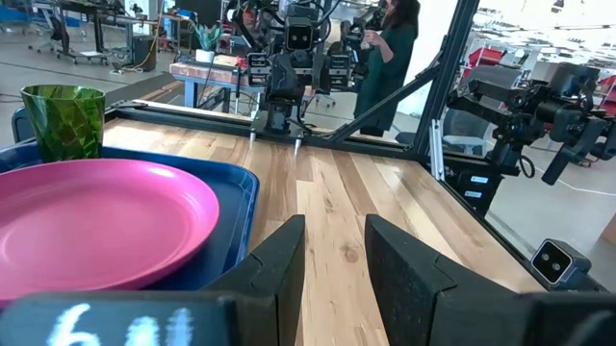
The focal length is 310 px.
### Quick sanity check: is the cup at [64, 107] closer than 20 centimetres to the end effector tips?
No.

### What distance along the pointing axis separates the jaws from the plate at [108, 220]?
~21 centimetres.

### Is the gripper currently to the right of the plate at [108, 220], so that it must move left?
Yes.

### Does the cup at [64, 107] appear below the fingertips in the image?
No.

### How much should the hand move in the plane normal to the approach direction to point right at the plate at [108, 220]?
Left: 24 centimetres, then down: 11 centimetres.

